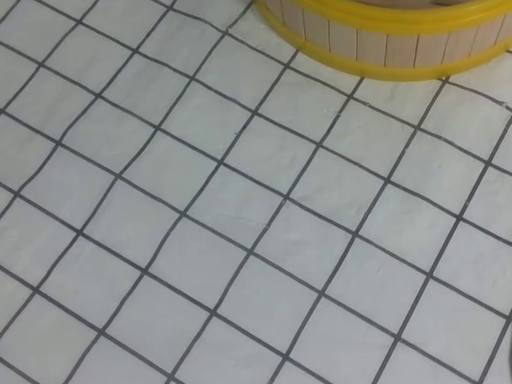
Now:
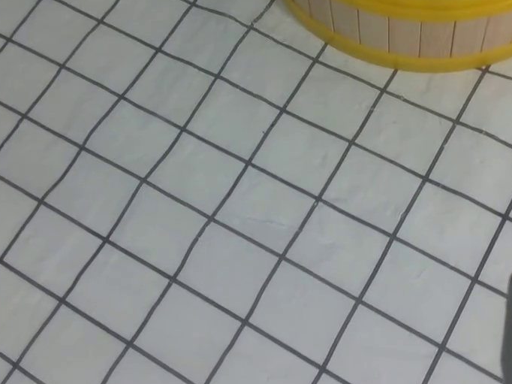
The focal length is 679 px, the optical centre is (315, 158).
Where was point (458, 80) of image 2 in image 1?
[420, 89]
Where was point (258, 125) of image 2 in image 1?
[231, 126]
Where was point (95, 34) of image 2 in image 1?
[74, 34]
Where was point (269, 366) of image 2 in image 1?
[235, 354]
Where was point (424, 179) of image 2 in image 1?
[386, 180]
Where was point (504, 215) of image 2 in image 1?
[458, 216]
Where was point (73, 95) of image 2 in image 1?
[51, 93]
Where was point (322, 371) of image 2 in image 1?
[285, 359]
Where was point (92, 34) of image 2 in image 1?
[71, 34]
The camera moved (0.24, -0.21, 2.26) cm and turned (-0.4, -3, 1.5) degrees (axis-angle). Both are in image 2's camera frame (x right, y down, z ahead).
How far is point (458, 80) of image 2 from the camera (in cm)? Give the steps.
In image 1: (420, 89)
Lens distortion: small
Without the rotation = (420, 89) rotated by (0.4, 3, -1.5) degrees = (455, 80)
Parallax in x = 455 - 458 = -3 px, too small to triangulate
Depth by eye ≈ 41.4 cm
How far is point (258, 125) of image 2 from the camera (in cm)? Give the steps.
In image 1: (231, 126)
Lens distortion: small
Without the rotation = (231, 126) rotated by (0.4, 3, -1.5) degrees = (266, 123)
Parallax in x = 266 - 258 = 8 px, too small to triangulate
Depth by eye ≈ 41.5 cm
